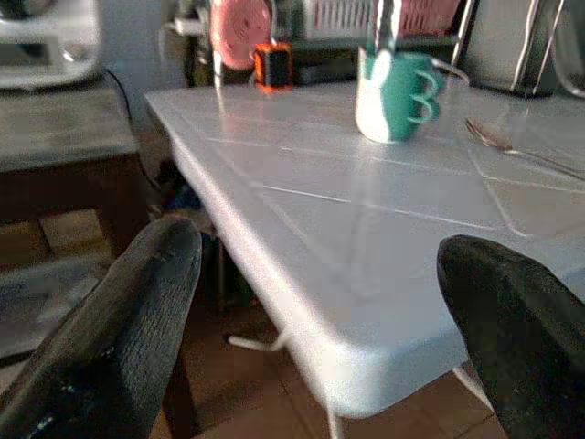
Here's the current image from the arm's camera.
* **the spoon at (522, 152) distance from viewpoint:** 0.410 m
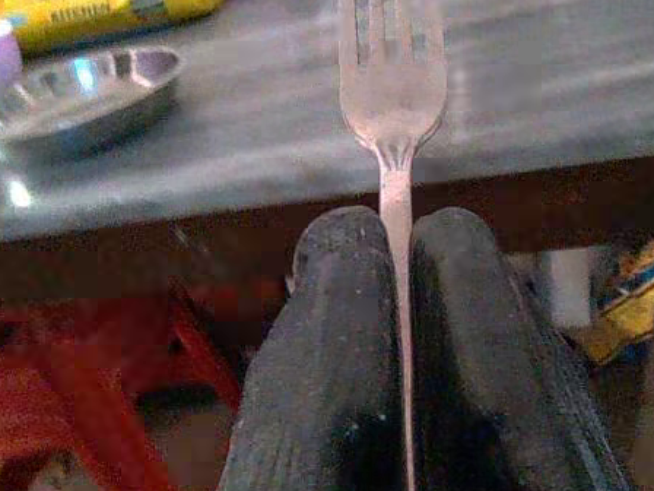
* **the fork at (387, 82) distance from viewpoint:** 0.126 m
